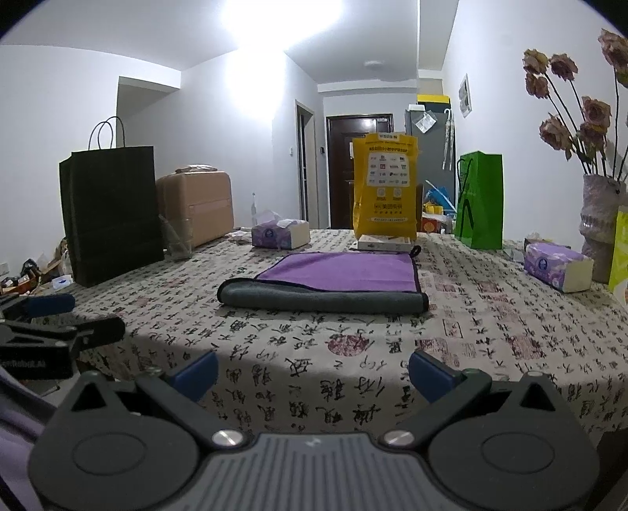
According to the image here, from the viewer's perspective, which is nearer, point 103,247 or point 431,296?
point 431,296

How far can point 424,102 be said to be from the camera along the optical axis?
285.1 cm

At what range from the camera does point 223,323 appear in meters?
0.372

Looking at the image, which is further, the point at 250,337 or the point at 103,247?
the point at 103,247

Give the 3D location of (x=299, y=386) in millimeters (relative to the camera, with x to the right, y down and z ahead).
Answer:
(-17, 102, 273)

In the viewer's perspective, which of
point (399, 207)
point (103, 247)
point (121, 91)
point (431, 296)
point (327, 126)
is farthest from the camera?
point (327, 126)

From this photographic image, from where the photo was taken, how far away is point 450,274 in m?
0.525

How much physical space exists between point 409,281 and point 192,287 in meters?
0.390

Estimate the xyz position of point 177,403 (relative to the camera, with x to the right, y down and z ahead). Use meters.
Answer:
(-0.037, 0.032, 0.066)

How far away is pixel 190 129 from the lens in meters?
3.120

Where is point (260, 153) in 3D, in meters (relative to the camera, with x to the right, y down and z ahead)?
(-0.631, -1.456, 3.028)

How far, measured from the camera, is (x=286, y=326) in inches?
14.18

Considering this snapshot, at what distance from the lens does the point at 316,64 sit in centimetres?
341.8

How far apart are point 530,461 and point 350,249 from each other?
0.704 metres

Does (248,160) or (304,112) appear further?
(304,112)

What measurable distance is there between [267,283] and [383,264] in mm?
251

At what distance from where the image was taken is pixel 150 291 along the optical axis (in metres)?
0.506

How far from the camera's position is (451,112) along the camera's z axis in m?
2.700

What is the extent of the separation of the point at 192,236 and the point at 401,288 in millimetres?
570

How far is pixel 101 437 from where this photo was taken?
0.045m

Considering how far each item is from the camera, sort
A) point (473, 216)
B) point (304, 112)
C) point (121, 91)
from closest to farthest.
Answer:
point (473, 216)
point (121, 91)
point (304, 112)

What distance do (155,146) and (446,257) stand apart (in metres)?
4.117

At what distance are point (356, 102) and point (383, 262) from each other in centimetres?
499.3
